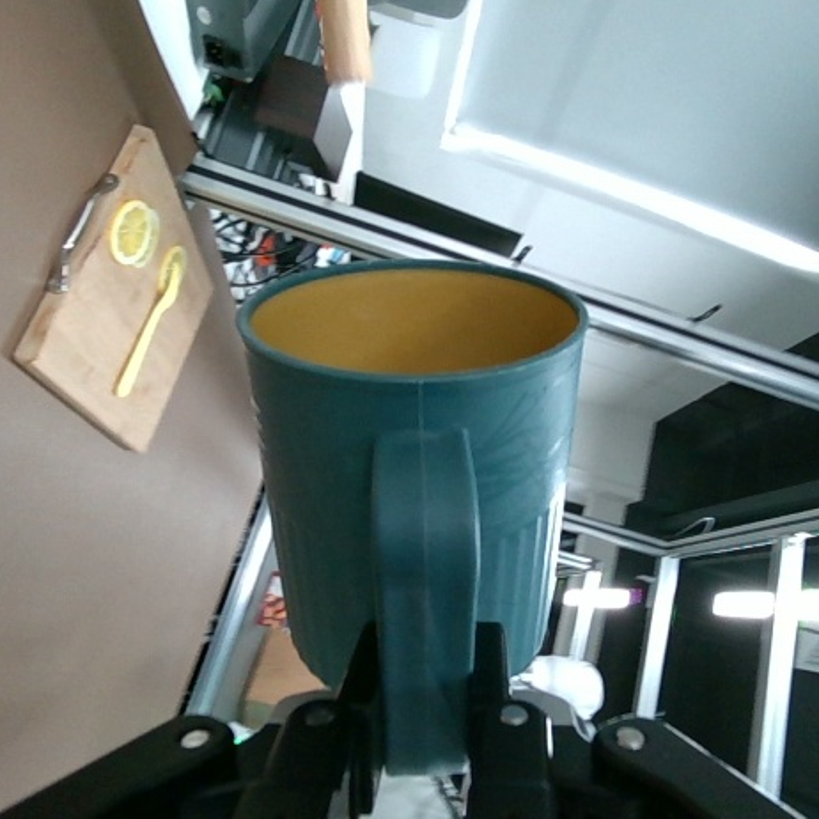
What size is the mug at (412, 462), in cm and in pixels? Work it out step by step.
True size ≈ 12.7 cm
Edge pixels: (412, 263), (412, 773)
Size in the image = 773 − 263 = 510 px
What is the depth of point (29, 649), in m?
0.73
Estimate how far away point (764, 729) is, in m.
1.33
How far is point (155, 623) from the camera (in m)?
1.21
